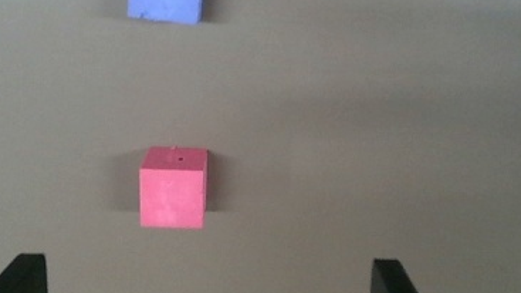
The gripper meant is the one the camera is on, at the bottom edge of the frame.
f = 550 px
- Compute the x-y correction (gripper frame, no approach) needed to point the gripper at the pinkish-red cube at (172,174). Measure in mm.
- Move the gripper 58 mm left and 55 mm down.
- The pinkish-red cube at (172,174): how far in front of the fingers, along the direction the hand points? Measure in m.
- About 0.35 m.
